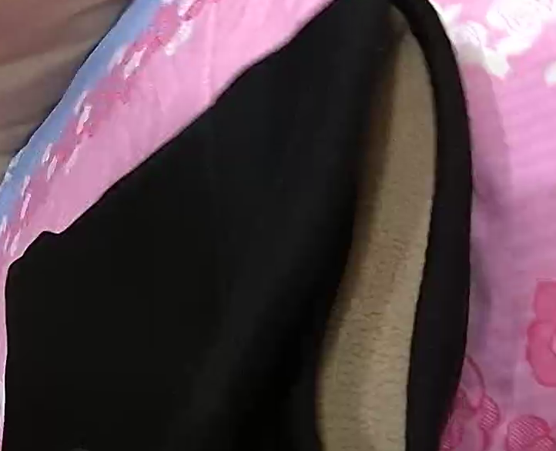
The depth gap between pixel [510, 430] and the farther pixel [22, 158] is 0.625m.
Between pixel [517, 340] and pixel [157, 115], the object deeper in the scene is pixel [157, 115].
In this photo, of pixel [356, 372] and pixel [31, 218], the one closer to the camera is pixel [356, 372].
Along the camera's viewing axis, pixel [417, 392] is 0.096m out.
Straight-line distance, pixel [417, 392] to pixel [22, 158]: 0.802m.
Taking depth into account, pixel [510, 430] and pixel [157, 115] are 0.317m apart.
